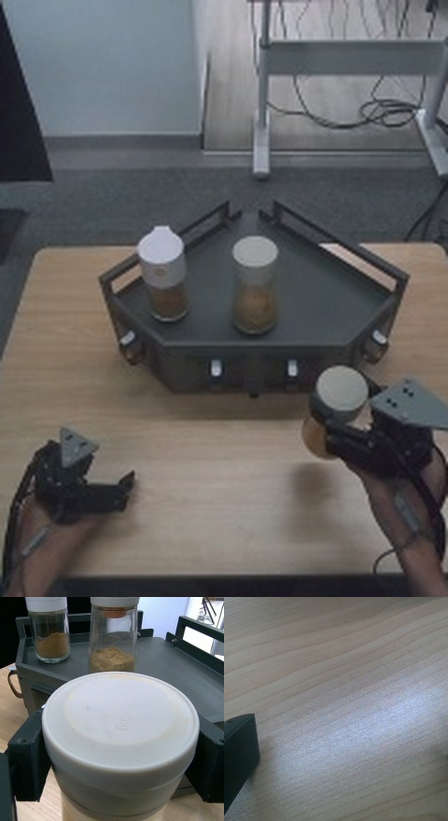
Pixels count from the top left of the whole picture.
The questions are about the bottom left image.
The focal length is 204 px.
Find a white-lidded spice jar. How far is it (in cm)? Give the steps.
Pixel: (120, 737)
Endpoints: (46, 746), (195, 746)
Size in the image = 195 − 46 = 149 px
True size ≈ 4.9 cm
Depth = focal length × true size ÷ size in the image = 204 × 4.9 ÷ 149 = 6.7 cm
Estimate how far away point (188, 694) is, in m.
0.238
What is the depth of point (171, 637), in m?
0.392
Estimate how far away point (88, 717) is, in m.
0.074
